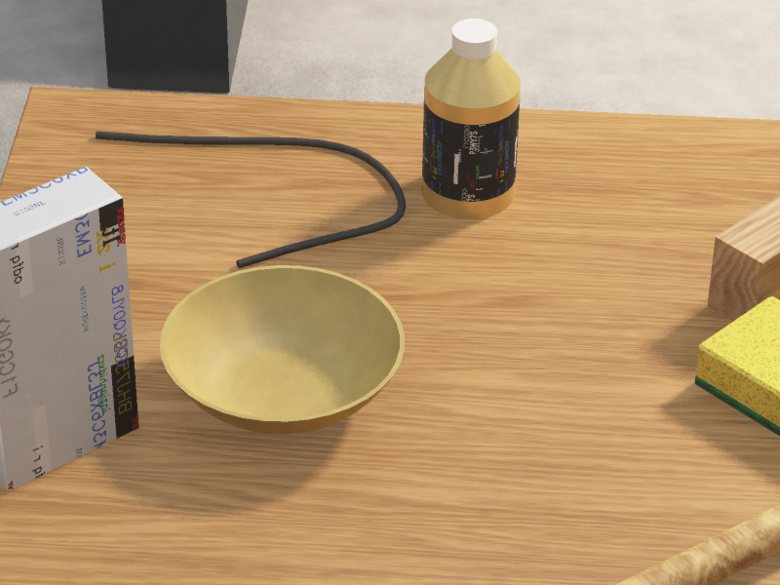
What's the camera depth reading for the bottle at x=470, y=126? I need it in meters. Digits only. 1.63
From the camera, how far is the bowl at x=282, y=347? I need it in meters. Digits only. 1.57
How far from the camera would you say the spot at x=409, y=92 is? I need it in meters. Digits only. 3.09
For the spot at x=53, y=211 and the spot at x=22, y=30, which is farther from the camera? spot at x=22, y=30
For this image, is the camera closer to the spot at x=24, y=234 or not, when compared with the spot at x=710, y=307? Yes
